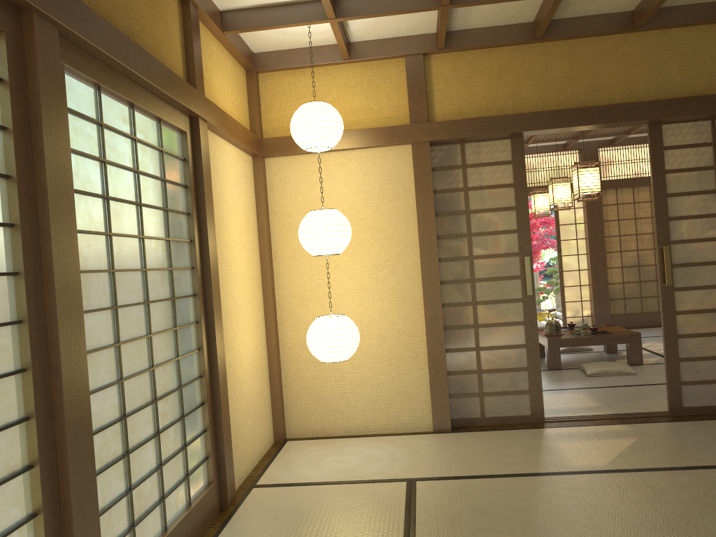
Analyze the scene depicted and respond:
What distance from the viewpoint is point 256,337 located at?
454 cm

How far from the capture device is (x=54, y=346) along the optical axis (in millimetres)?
2007

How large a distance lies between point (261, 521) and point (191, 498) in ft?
1.29

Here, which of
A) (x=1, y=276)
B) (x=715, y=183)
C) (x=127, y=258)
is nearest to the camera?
(x=1, y=276)

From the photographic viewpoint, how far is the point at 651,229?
9.77 m

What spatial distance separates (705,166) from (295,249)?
3.20m

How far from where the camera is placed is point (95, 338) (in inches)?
93.0

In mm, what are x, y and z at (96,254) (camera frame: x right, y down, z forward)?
(-1019, -53, 2414)

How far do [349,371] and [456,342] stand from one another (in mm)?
877

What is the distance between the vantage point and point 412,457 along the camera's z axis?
417 centimetres

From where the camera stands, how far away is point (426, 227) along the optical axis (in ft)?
15.6

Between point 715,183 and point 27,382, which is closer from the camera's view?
point 27,382

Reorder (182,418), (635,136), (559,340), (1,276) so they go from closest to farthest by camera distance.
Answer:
1. (1,276)
2. (182,418)
3. (559,340)
4. (635,136)

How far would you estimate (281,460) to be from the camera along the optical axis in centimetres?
433

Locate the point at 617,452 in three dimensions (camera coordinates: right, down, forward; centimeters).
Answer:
(166, 117, 396)

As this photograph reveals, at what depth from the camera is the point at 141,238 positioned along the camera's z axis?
9.26 feet

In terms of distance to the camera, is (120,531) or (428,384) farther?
(428,384)

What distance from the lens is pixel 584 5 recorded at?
14.4 feet

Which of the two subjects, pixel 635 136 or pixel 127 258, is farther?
pixel 635 136

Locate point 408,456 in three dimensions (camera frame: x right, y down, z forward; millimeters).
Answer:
(342, 1273, 4188)

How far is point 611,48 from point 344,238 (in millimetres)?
2520

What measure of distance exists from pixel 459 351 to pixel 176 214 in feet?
8.47

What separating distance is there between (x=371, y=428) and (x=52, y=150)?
3437 millimetres
